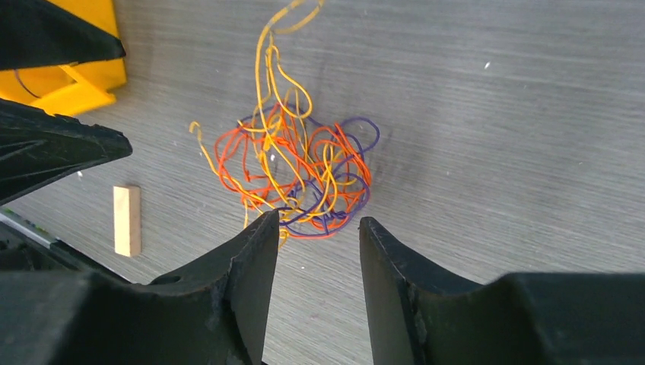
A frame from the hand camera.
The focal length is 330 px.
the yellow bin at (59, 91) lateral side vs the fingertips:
left
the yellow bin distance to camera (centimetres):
32.0
